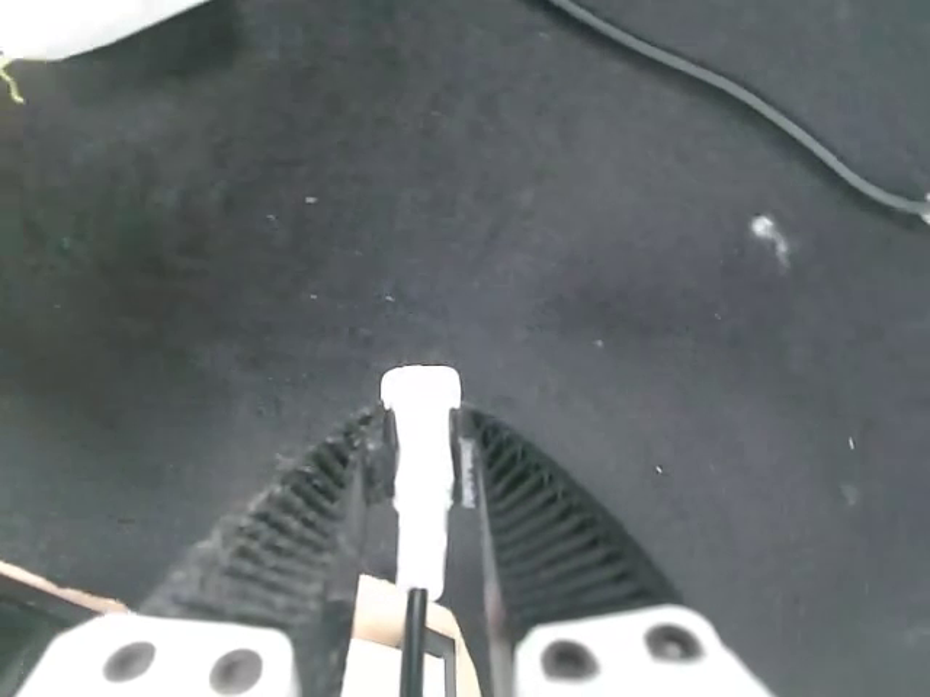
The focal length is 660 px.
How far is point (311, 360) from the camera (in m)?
0.191
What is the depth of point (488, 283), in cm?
18.3
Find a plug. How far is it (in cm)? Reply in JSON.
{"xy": [420, 487], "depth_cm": 12.1}
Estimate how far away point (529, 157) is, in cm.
17.1
